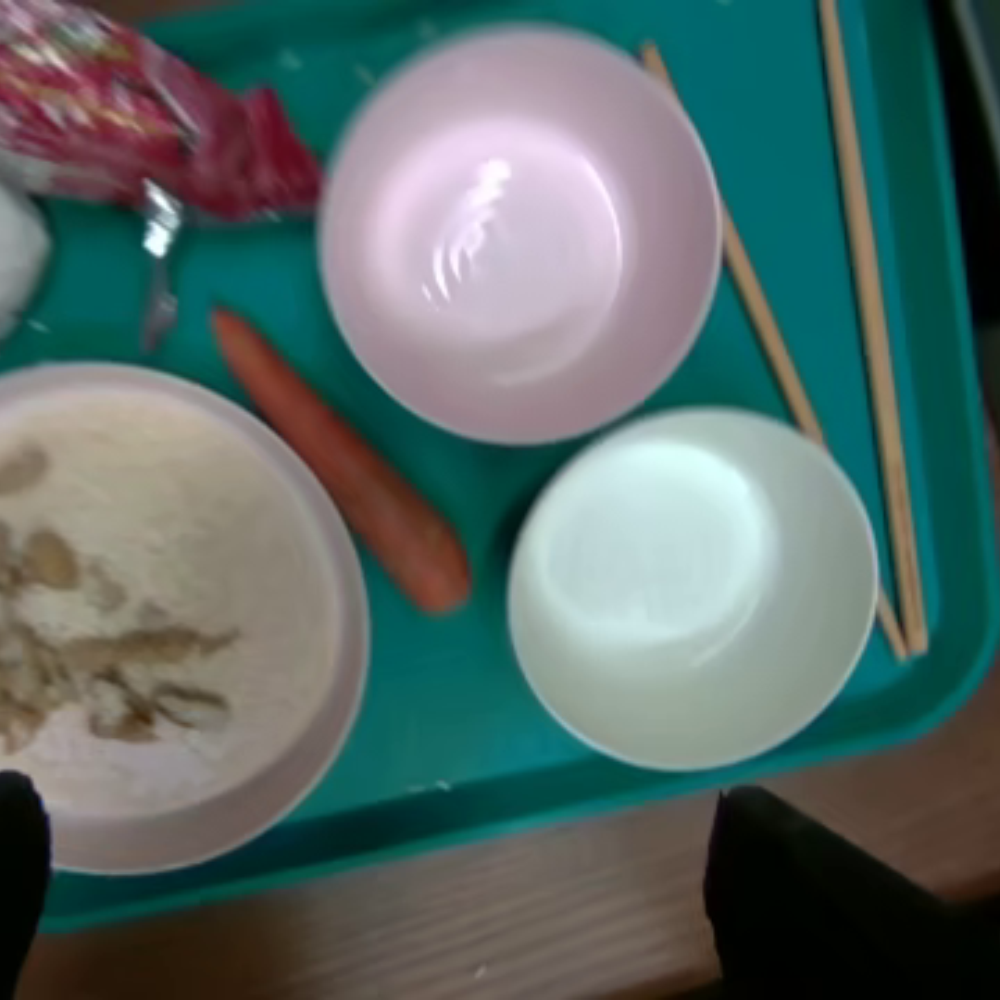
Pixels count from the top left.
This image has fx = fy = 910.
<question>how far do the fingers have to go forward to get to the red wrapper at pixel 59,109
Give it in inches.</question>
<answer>9.1</answer>
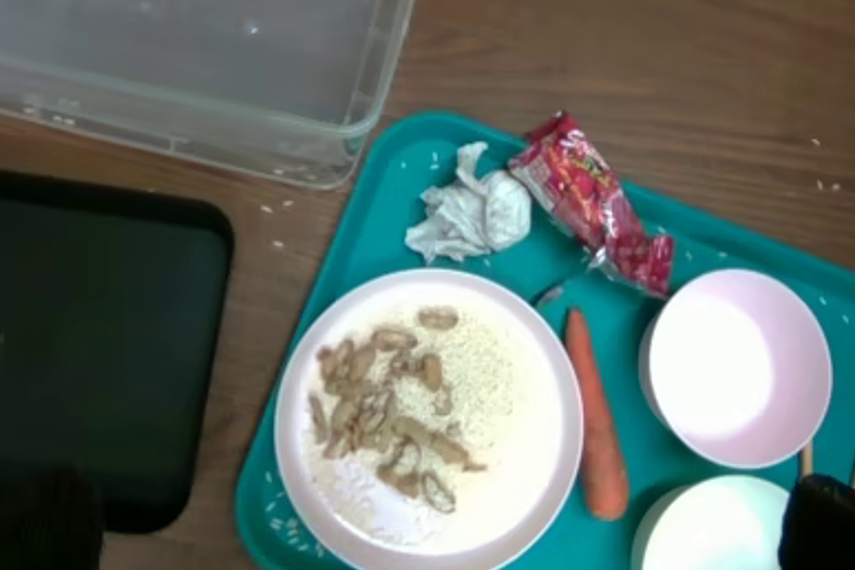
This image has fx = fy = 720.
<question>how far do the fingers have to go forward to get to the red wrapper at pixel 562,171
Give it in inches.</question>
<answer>14.3</answer>
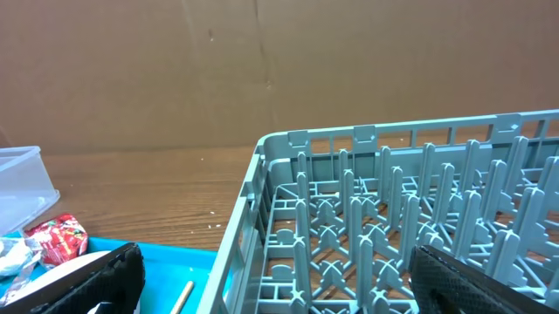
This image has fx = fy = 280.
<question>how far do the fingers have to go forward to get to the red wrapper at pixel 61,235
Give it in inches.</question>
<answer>8.8</answer>
